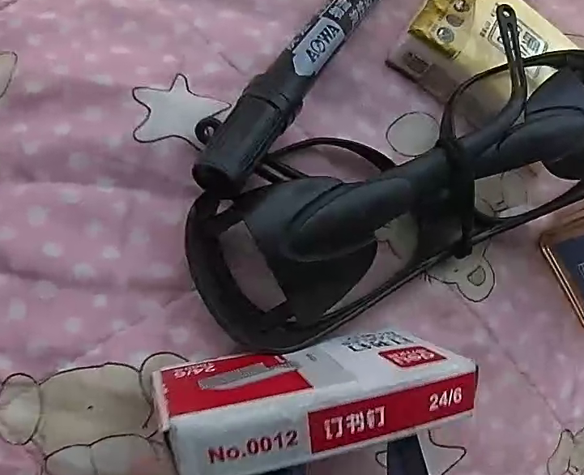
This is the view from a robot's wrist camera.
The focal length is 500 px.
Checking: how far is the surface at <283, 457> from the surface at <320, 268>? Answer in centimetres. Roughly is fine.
5 cm
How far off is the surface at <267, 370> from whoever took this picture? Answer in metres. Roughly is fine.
0.11 m
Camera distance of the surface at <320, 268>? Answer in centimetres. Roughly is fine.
12 cm
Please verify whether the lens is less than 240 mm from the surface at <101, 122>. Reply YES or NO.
YES
